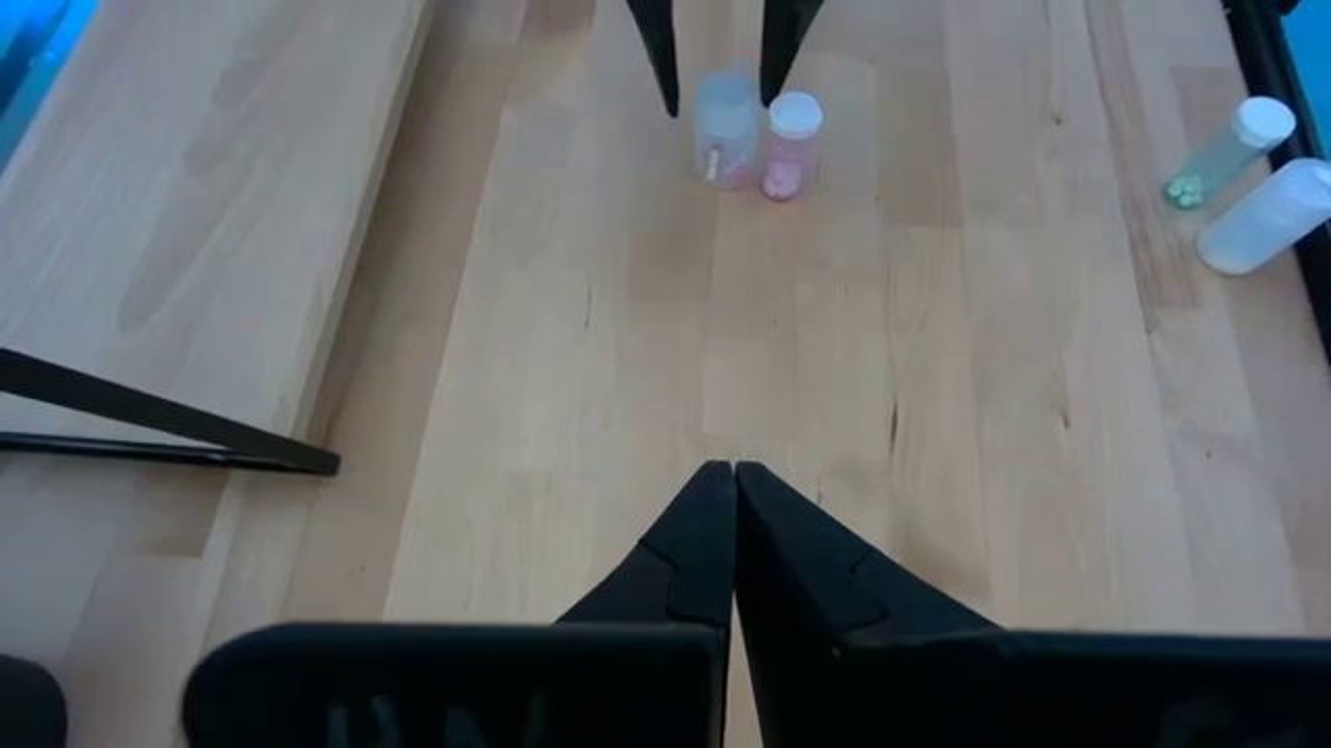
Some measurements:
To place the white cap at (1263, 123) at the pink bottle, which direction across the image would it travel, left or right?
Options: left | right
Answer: left
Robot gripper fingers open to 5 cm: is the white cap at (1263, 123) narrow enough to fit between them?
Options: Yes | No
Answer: Yes
